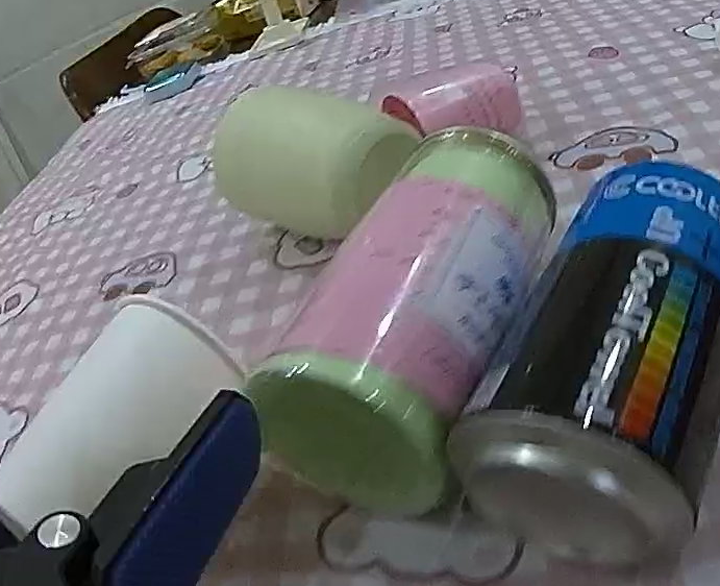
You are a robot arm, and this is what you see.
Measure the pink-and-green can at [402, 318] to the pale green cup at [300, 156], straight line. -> 144 millimeters
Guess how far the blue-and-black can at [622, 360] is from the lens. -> 135 millimeters
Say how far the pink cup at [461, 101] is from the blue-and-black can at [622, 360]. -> 217 millimeters
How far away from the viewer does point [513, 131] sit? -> 339 millimeters
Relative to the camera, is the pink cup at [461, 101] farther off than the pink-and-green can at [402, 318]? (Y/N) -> Y
